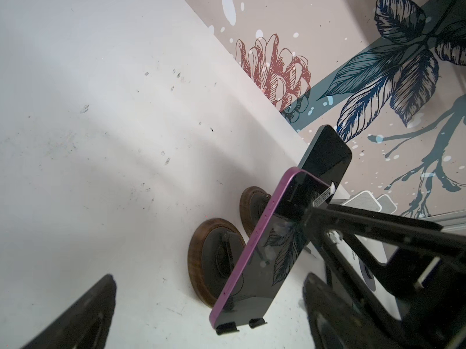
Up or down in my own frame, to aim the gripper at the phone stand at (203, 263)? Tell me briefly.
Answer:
Move down.
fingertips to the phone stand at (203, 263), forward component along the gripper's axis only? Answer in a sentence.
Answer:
The approach-axis offset between the TCP and the phone stand at (203, 263) is 3.4 inches.
